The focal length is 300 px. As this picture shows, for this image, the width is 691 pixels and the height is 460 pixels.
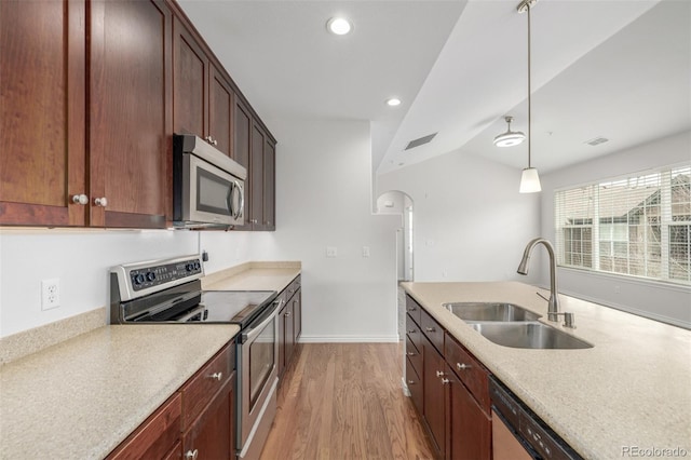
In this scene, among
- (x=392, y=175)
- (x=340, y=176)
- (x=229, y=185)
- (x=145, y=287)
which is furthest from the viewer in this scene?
(x=392, y=175)

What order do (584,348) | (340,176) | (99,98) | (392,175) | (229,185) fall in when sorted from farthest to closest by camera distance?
(392,175) > (340,176) > (229,185) > (584,348) > (99,98)

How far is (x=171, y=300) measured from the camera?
1682mm

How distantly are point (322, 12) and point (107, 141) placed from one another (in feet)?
4.26

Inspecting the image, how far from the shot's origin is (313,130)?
348 cm

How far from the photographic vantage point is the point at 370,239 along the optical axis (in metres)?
3.52

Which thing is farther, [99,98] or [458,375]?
[458,375]

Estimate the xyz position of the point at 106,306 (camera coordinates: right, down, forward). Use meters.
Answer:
(-1.12, 0.36, 1.39)

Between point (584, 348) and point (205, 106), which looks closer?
point (584, 348)

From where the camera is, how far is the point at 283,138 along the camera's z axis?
3.51m

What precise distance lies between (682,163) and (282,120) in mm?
5512

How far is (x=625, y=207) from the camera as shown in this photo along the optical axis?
502 centimetres

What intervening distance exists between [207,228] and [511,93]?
12.1ft

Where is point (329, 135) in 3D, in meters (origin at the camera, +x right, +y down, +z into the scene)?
(-0.18, -1.11, 3.48)

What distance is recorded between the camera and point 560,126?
15.3 feet

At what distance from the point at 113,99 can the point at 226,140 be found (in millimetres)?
1010

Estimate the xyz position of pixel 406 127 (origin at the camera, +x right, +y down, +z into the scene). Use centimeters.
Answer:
(78, -130, 377)

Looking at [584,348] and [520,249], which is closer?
[584,348]

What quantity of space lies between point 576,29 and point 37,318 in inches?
155

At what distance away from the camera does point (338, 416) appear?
7.00 feet

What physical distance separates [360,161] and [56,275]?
9.29ft

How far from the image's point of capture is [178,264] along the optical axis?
1849 mm

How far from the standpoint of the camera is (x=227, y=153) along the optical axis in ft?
6.73
